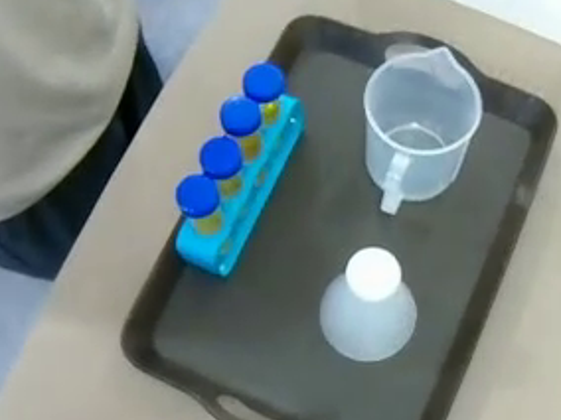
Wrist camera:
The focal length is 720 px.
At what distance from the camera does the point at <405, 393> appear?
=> 60.1cm.
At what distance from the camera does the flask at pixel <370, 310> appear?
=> 51.1cm.
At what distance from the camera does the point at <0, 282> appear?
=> 167.4cm.
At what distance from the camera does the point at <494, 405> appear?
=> 59.4cm.
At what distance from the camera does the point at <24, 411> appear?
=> 62.8cm.
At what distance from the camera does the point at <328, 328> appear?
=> 58.9cm.
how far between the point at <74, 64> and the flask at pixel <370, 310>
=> 39.0cm.
